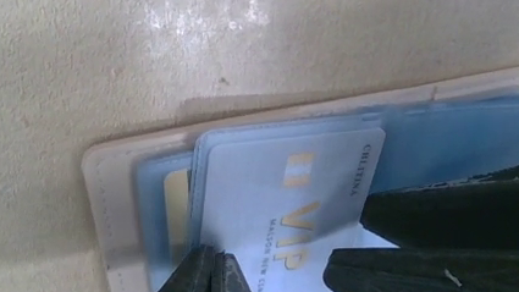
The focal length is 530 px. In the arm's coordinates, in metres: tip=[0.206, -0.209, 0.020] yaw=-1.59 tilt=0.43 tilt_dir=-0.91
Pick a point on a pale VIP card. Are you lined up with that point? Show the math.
Pale VIP card: pixel (285, 183)
Going straight down, the gripper lands at: (199, 232)
Error right in the image ≈ 0.025 m
Error up in the image ≈ 0.016 m
Image right, in the arm's axes = (cos(yaw), sin(yaw)) = (cos(-1.59), sin(-1.59)) = (-0.019, -1.000)
Image up, in the arm's axes = (-sin(yaw), cos(yaw)) = (1.000, -0.019)
Move = error right · image right + error up · image up = 0.025 · (-0.019, -1.000) + 0.016 · (1.000, -0.019) = (0.016, -0.025) m
New position = tip + move = (0.206, -0.209) + (0.016, -0.025) = (0.222, -0.234) m
Length of the move = √(0.016² + (-0.025)²) = 0.030 m
Lined up (within 0.02 m)? 0.030 ≥ 0.02, so no
